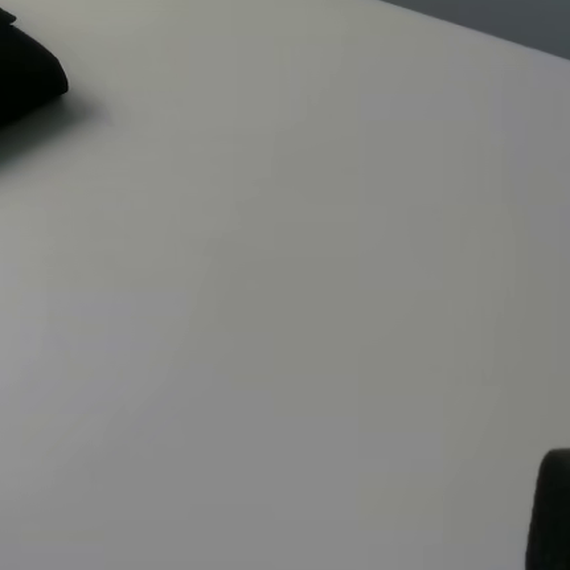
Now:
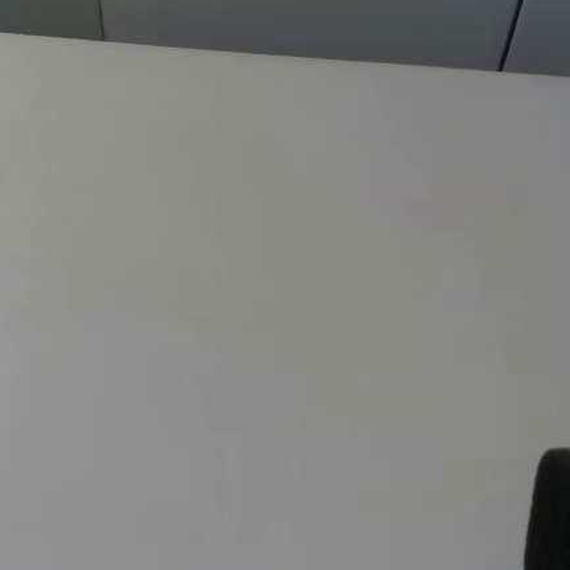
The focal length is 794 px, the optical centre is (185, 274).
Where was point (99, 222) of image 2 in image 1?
[244, 187]
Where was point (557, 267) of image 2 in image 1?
out of view
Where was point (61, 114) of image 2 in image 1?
[231, 49]
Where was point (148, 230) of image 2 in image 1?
[292, 208]
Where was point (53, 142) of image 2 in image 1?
[216, 81]
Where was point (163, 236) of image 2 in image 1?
[305, 218]
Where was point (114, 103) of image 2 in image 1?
[288, 48]
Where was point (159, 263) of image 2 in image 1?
[294, 249]
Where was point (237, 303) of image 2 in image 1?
[365, 316]
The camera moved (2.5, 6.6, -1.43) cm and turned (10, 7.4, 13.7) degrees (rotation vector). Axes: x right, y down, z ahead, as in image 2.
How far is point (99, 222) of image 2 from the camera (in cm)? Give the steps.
Same point in image 1: (244, 187)
Lens distortion: small
Corrected for the turn = (244, 187) rotated by (-10, -7.4, -13.7) degrees = (136, 326)
Parallax in y = 326 - 222 = 104 px
Pixels from centre = 326 - 274 = 52 px
Depth = (focal length × move down - pixels from centre × move ahead) / parallax = (794 × 6.6 - 52 × (-1.43)) / 104 = (5240.4 - (-74.36)) / 104 = 5314.76 / 104 = 51.1 cm
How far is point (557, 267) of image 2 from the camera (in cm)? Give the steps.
Same point in image 1: out of view, so can't triangulate
Estimated depth ≈ 46.8 cm
